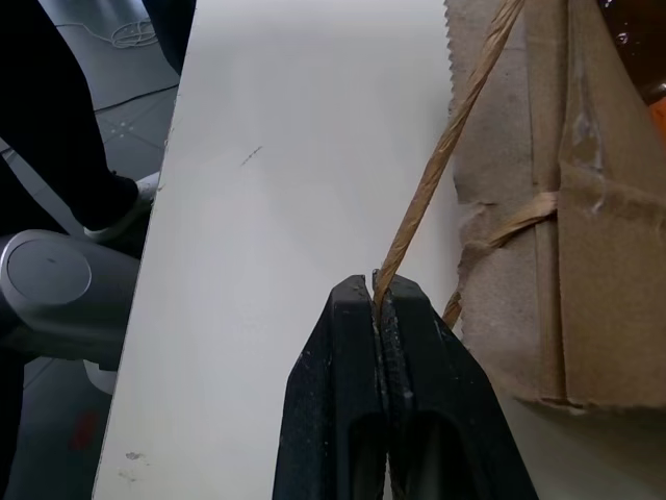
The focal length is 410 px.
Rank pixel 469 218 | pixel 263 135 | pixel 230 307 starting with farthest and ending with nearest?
pixel 263 135 → pixel 230 307 → pixel 469 218

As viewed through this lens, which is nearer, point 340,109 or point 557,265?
point 557,265

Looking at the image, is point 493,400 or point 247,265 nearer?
point 493,400

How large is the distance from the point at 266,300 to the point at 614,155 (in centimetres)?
11.8

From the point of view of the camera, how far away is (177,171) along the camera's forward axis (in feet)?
0.654

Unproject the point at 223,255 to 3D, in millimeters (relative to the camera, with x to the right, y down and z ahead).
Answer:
(-43, 3, 170)

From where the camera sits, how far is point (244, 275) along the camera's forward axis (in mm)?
164

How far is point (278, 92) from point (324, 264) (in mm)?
118

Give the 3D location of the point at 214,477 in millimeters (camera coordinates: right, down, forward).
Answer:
(-34, 70, 124)

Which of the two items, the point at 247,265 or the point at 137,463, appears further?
the point at 247,265

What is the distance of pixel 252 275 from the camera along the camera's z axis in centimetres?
16.4

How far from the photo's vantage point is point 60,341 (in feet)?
1.044

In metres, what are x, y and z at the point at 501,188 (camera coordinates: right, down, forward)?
(0.043, -0.015, 0.102)

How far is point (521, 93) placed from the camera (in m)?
0.103

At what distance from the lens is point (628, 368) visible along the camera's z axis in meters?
0.070

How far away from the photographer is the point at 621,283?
75 mm

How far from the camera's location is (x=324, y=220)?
0.179 meters

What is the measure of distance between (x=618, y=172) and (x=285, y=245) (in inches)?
4.66

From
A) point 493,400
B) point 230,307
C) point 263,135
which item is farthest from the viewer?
point 263,135

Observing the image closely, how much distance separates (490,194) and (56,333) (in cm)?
33.5

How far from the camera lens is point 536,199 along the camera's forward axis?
0.291 ft

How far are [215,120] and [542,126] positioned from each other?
6.74 inches

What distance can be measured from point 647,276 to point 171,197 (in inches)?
6.96
